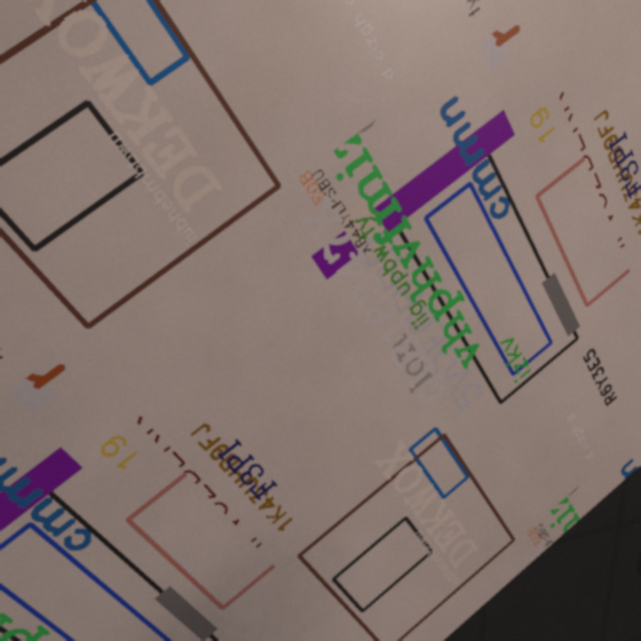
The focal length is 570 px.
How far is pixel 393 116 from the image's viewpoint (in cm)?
13.2

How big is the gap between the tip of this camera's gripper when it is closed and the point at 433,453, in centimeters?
7.7

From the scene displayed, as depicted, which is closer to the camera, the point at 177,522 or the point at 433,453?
the point at 177,522

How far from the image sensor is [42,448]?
4.90 inches

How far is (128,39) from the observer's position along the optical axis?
4.36 inches

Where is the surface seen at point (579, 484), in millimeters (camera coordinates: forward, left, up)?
(181, -83, -52)

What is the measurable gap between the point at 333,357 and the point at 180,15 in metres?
0.082

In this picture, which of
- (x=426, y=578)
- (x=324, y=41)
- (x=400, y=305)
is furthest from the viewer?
(x=426, y=578)

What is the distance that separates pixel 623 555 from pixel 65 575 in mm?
178

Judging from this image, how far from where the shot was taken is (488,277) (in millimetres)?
151

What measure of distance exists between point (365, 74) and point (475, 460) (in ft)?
0.357

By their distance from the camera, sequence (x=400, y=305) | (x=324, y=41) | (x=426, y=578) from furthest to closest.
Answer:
(x=426, y=578), (x=400, y=305), (x=324, y=41)

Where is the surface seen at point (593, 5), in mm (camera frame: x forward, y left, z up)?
(141, -68, 79)

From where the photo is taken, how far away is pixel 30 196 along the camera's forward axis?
11.2 centimetres

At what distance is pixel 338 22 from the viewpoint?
12.3 centimetres

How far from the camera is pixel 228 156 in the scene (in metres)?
0.122

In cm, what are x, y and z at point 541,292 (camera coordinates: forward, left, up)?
(15.8, -6.2, 0.8)

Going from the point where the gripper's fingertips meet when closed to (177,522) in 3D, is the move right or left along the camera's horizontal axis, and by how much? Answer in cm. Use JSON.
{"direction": "left", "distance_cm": 3.3}

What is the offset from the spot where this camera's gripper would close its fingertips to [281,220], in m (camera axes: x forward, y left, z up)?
(0.039, 0.007, 0.057)

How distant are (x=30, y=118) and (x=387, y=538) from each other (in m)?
0.136

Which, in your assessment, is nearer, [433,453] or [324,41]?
[324,41]

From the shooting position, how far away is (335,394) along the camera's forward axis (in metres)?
0.145

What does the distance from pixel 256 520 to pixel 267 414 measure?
2.9 centimetres

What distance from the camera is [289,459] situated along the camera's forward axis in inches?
5.70

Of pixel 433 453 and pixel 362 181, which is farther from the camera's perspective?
pixel 433 453

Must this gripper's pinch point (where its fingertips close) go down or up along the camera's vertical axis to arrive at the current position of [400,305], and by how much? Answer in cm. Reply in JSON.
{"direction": "up", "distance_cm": 3.8}
